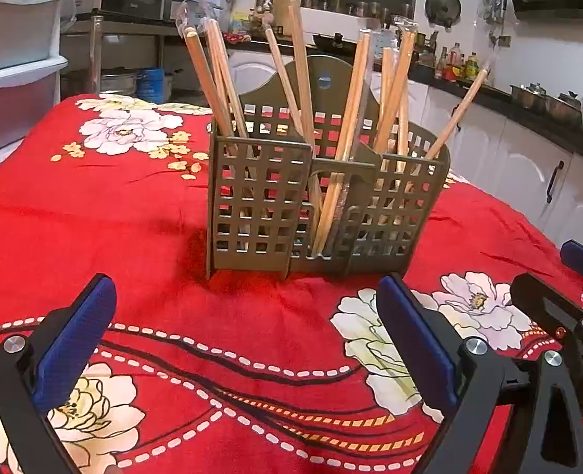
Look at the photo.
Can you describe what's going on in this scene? A slotted caddy full of long, thin sticks and utensils stands on a table covered with a bright floral cloth. Dark gripper fingers with bluish pads reach in from the edges. Behind the table is a kitchen with white cabinets, a dark countertop, bottles and pots.
The spot at <258, 268> or the spot at <123, 290>, farther from camera? The spot at <258, 268>
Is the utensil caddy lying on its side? No, it's standing upright.
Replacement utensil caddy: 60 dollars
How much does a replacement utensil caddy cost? 60 dollars.
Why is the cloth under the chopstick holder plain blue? It isn't; it's red with a floral pattern.
What's the distance to the tablecloth at <89, 223> from the camera position? 24.2 centimeters
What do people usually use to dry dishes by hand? A dish towel.
